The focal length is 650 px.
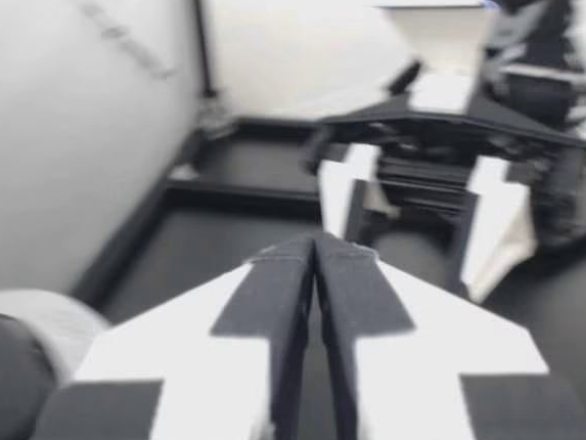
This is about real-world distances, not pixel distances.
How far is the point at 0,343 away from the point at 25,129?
393 mm

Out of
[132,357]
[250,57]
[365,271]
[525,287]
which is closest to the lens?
[132,357]

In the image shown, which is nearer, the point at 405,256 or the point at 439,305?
the point at 439,305

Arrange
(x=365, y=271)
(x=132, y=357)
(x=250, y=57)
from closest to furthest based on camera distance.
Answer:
1. (x=132, y=357)
2. (x=365, y=271)
3. (x=250, y=57)

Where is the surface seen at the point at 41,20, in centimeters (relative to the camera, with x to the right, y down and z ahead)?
(-22.1, -17.5, 58.0)

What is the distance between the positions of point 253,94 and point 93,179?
0.302 metres

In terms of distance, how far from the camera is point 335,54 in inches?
32.67

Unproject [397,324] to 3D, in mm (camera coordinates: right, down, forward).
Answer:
(12, 12, 73)

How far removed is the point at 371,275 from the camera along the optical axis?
3.58 inches

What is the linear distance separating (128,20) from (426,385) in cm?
70.4

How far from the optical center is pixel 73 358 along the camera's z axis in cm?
22.0

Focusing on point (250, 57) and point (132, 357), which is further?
point (250, 57)

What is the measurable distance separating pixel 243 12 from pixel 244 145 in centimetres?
18.3

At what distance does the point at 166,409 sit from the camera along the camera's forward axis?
0.190 ft

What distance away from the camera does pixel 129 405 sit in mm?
59

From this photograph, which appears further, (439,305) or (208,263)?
(208,263)

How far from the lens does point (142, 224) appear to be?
688 millimetres

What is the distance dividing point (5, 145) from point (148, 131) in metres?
0.231

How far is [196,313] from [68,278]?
1.989 ft

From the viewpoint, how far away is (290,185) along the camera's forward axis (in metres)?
0.710

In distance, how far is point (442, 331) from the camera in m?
0.071

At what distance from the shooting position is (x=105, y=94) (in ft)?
2.237

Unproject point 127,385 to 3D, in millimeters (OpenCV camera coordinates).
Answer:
(-15, 15, 61)
